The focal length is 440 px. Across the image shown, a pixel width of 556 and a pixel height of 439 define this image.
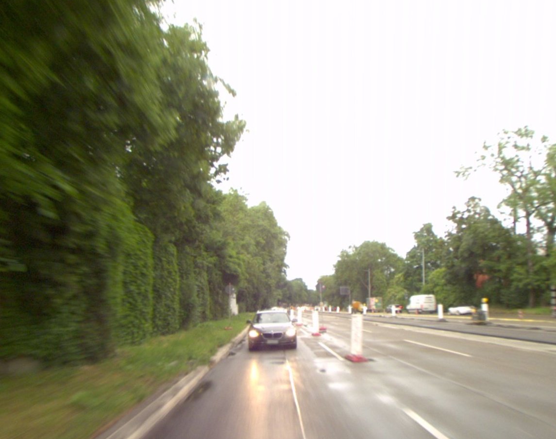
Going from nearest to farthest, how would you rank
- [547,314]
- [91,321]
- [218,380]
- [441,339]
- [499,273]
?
[218,380], [91,321], [441,339], [547,314], [499,273]

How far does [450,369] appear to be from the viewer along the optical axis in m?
10.4

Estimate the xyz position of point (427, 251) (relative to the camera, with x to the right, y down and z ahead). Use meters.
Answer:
(23.89, 5.52, 71.79)

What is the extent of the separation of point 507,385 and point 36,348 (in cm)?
1002

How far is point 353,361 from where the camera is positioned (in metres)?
11.9

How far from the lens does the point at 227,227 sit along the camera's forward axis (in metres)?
52.3

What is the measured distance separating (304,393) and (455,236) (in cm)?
4690

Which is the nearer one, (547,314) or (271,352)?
(271,352)

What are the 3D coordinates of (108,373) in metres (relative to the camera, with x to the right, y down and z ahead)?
(-3.91, 3.50, 9.57)

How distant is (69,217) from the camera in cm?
960

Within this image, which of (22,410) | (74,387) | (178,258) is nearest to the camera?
(22,410)

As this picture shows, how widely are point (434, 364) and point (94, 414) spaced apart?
8.95 metres

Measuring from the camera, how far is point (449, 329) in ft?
79.8

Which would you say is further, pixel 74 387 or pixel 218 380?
pixel 218 380

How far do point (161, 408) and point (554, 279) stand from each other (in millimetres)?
40116

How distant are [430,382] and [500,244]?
4317 centimetres

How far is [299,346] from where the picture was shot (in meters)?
18.0

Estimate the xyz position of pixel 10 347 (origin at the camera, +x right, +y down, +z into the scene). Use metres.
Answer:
(-5.50, 2.61, 8.67)

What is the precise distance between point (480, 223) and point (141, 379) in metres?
43.2

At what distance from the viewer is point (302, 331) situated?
28.3 m

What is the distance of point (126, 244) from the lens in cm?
1124

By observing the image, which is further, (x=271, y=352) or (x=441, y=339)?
(x=441, y=339)

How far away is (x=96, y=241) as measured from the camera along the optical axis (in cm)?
984
